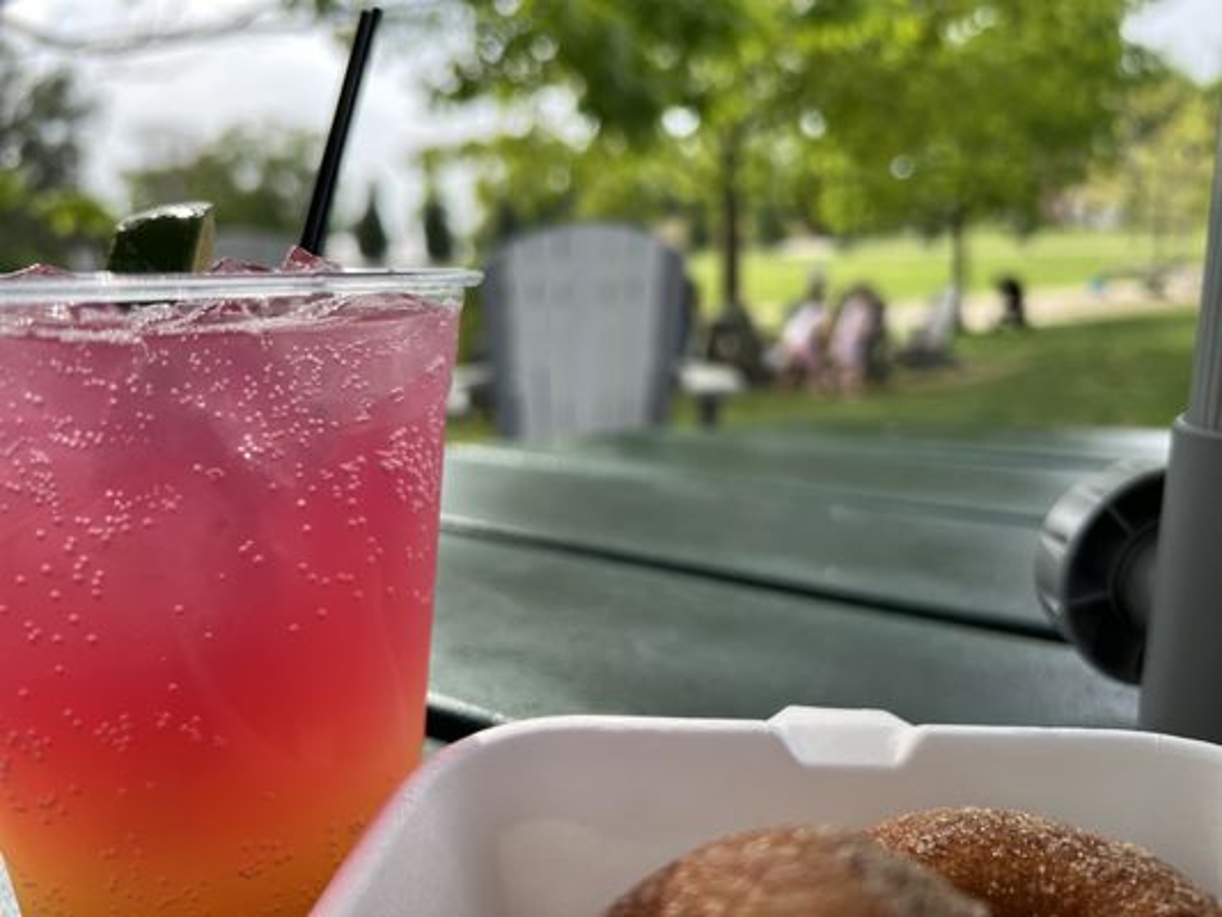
depth to the green picnic table located at (760, 581) (meters): 1.22
